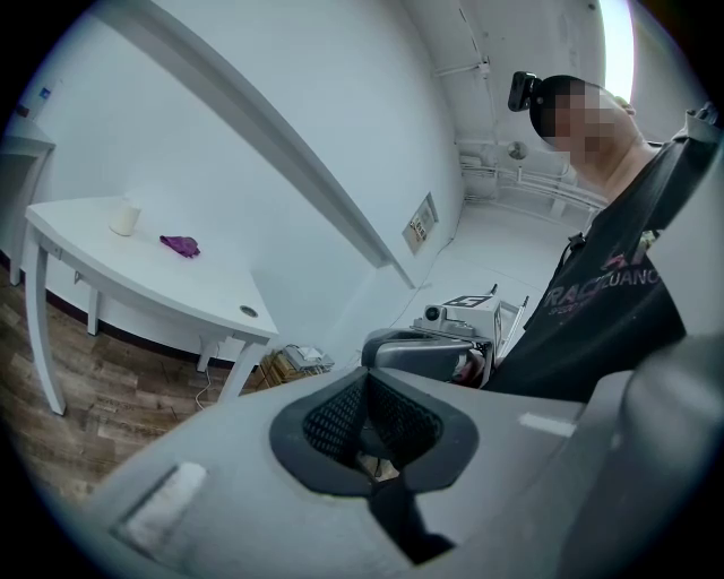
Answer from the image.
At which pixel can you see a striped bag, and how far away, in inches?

not in view

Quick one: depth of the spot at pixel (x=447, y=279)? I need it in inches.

75.8

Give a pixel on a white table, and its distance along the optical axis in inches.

(x=209, y=282), 18.2 inches

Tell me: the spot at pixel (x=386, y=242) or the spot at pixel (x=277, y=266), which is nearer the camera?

spot at pixel (x=277, y=266)

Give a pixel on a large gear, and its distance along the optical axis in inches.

no large gear visible

